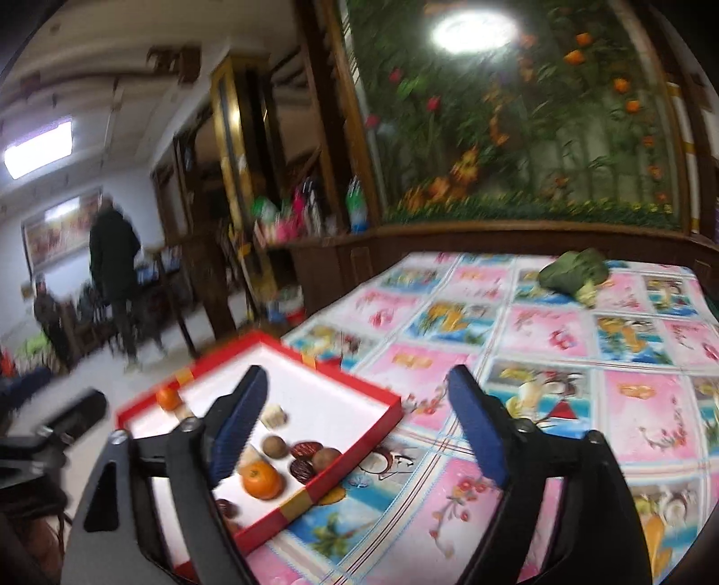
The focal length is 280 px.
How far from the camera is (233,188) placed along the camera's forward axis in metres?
2.057

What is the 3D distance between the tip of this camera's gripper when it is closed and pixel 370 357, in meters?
0.235

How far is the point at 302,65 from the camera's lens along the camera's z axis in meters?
2.569

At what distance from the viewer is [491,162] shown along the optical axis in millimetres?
1086

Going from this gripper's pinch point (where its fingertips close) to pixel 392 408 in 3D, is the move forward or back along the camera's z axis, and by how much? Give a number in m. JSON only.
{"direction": "forward", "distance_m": 0.098}

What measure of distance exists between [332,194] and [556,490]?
1.688 m

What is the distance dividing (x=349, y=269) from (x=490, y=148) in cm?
101.8

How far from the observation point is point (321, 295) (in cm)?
178.0

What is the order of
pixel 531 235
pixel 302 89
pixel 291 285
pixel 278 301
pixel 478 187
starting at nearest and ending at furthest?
pixel 531 235, pixel 478 187, pixel 278 301, pixel 291 285, pixel 302 89

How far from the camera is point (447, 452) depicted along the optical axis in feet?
0.648

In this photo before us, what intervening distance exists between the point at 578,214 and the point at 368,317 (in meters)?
1.154

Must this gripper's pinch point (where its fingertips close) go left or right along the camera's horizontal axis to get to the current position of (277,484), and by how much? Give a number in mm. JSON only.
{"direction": "left", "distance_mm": 61}

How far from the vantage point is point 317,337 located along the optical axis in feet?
1.392

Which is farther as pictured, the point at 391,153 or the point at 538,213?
the point at 391,153

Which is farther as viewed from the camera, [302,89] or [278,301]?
[302,89]

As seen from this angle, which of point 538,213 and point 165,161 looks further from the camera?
point 165,161

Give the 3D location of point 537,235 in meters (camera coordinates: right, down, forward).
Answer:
(0.801, -0.272, 1.016)

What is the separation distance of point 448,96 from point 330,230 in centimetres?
107.9

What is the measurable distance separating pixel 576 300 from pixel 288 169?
7.472ft

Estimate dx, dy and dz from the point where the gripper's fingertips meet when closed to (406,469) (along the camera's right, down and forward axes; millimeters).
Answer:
(39, 104, 62)

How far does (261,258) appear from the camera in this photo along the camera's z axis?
212.9 cm

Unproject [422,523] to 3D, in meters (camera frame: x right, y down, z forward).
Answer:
(0.046, 0.158, 0.142)

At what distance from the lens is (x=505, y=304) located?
1.343ft

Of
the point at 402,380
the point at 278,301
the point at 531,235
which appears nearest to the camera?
the point at 402,380

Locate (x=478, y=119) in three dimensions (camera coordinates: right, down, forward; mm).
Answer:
(578, -834, 1018)

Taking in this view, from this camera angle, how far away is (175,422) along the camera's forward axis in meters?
0.259

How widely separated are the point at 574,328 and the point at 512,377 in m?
0.145
